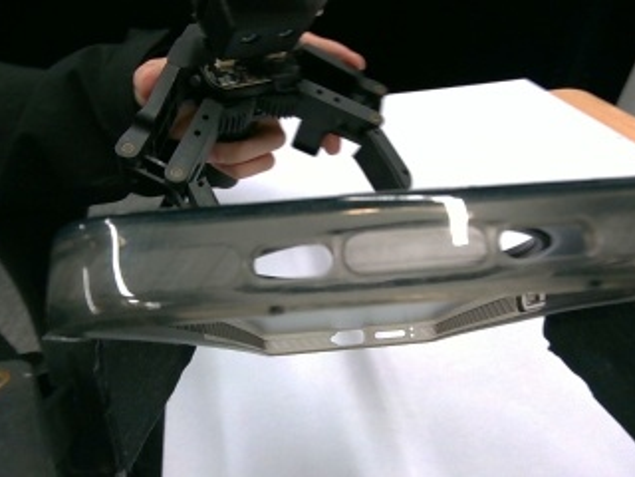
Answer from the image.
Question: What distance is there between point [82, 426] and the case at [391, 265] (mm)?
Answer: 55 millimeters.

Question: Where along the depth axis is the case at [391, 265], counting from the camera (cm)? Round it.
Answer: 5 centimeters.

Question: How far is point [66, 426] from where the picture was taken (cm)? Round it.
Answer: 6 centimeters.

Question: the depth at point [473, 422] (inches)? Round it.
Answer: 9 inches.

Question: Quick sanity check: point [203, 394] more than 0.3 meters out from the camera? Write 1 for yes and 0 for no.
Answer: 0

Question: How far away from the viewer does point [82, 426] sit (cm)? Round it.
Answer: 7 centimeters.

